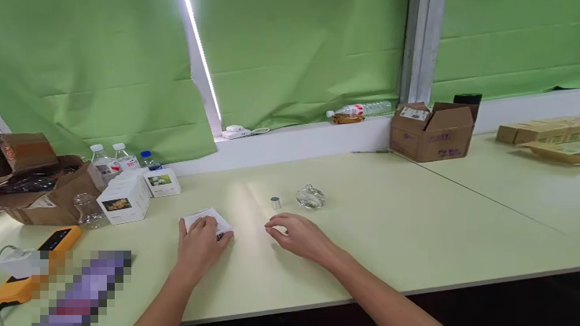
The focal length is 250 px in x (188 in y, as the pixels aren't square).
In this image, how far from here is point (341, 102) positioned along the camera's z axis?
0.90 metres

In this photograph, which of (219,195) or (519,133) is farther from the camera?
(519,133)

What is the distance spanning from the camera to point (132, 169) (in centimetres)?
70.0

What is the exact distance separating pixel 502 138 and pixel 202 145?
974 mm

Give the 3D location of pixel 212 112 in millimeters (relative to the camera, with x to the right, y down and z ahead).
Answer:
(-267, -226, 788)

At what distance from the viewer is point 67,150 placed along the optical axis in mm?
744

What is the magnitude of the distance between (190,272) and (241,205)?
26.4 cm

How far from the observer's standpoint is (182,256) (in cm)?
40.5

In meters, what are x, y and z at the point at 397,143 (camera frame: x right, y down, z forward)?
(0.339, -0.089, 0.874)

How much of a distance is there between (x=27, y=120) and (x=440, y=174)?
1255 mm

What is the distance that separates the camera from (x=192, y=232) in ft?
1.48

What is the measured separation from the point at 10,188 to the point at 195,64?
26.40 inches

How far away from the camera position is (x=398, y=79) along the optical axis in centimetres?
91.2

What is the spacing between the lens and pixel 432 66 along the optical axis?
87.5 centimetres

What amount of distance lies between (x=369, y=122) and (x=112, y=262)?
0.85m

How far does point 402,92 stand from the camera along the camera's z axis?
942 millimetres

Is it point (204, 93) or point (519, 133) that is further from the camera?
point (519, 133)

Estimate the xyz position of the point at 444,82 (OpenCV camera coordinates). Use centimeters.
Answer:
(51.8, -37.4, 93.3)

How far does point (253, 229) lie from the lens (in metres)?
0.54

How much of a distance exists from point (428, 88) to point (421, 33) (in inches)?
9.05
